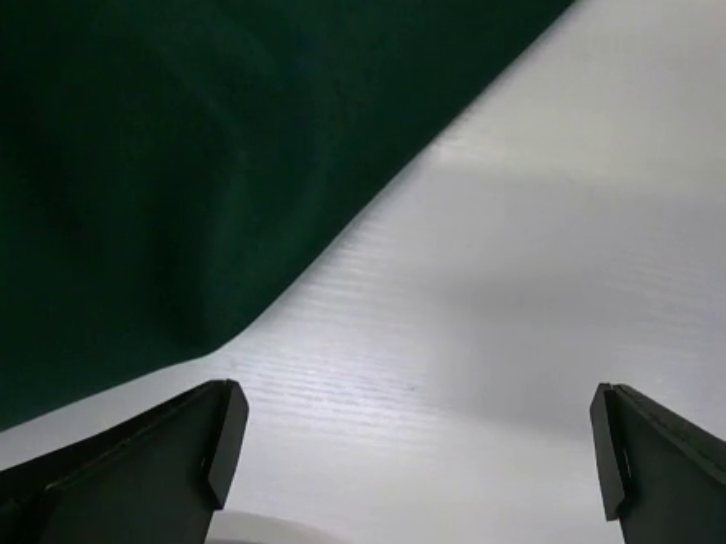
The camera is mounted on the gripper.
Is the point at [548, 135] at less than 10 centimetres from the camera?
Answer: No.
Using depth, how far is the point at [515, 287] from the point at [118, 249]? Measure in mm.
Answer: Around 143 millimetres.
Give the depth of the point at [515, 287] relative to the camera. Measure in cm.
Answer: Around 23.2 centimetres.
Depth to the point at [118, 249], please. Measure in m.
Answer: Around 0.241 metres.
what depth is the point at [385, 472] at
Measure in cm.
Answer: Around 26.3 centimetres.
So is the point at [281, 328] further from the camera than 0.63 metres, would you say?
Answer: No.
